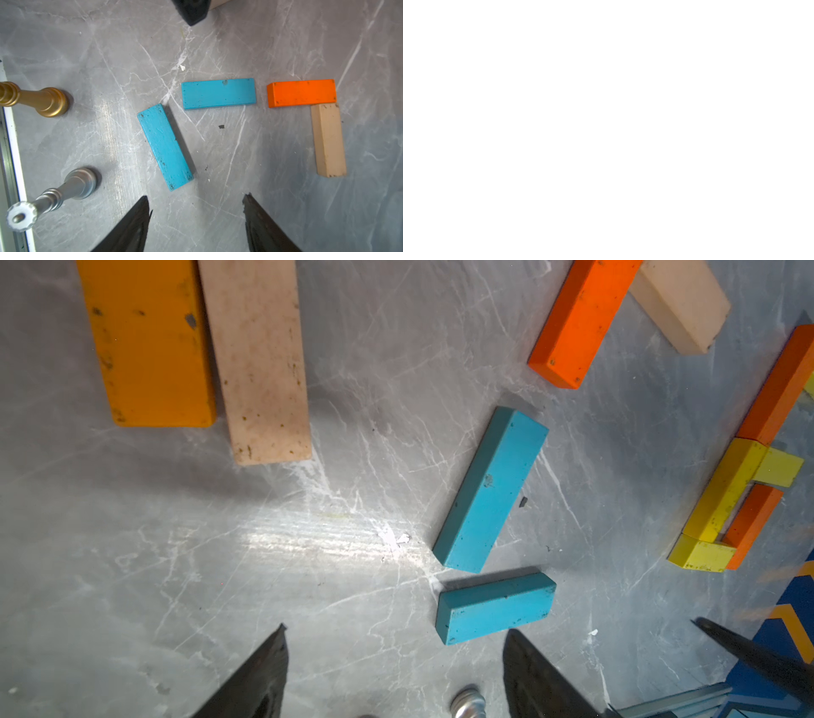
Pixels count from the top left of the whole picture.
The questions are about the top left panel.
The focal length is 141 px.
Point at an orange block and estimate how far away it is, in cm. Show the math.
Location: (302, 93)
Opposite edges: (267, 95), (335, 90)
Size in the image = sqrt((335 - 267)^2 + (95 - 90)^2) = 68 px
Actual size ≈ 9.2 cm
Depth = focal length * actual size / size in the image = 141 * 9.2 / 68 = 19.1 cm
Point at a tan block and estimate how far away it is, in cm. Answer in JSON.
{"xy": [328, 139], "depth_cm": 18.1}
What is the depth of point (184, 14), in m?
0.088
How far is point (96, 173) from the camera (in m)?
0.163
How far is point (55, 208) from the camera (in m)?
0.117
